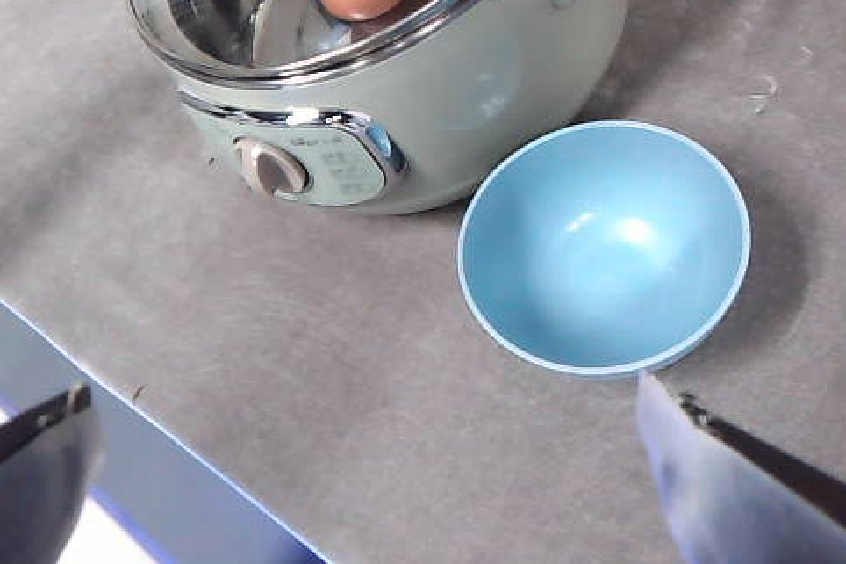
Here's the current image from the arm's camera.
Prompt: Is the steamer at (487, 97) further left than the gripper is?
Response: Nope

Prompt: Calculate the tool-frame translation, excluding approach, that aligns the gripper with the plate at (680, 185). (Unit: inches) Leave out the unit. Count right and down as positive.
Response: (5.2, 0.9)

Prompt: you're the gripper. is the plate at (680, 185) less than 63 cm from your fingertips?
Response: Yep

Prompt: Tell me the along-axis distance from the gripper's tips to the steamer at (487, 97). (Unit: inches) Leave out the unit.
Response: 9.4

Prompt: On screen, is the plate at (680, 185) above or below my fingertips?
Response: Above

